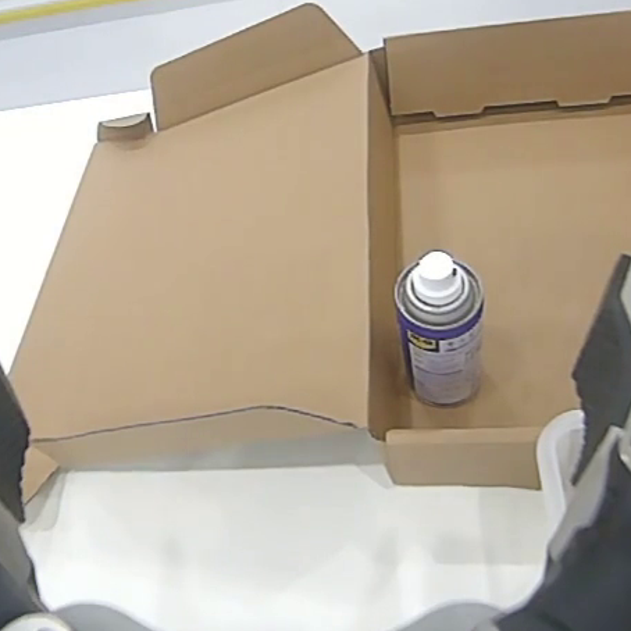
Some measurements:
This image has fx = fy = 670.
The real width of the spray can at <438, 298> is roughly 3.9 centimetres.
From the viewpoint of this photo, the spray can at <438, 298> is 32.2 centimetres away.
